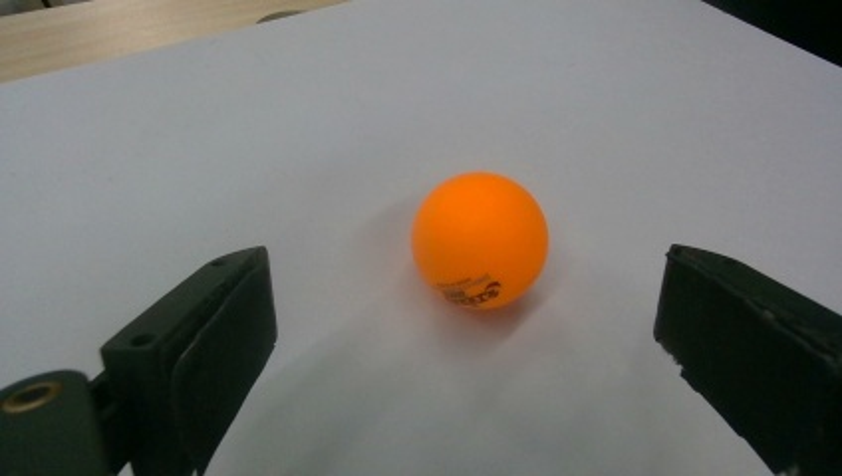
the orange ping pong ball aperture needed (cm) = 4
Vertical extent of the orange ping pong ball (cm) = 4
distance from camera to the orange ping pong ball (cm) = 11
